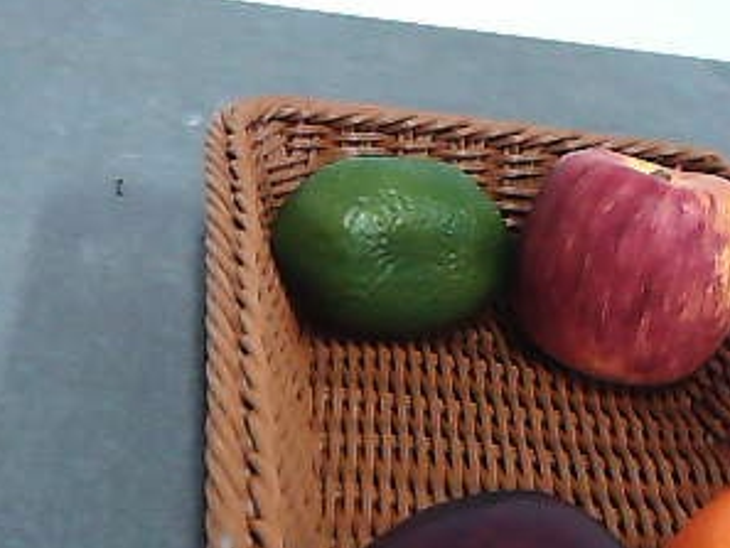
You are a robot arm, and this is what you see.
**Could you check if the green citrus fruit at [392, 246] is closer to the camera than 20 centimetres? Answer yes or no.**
no

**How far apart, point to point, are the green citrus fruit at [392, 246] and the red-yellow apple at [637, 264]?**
I get 7.2 centimetres.

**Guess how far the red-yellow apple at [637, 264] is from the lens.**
Close to 34.1 centimetres.

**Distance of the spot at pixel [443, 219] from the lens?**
Around 35.5 centimetres.

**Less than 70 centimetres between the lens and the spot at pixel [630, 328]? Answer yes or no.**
yes

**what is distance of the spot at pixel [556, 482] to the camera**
About 32.8 centimetres.

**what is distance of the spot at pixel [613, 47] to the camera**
77.2 centimetres, roughly.

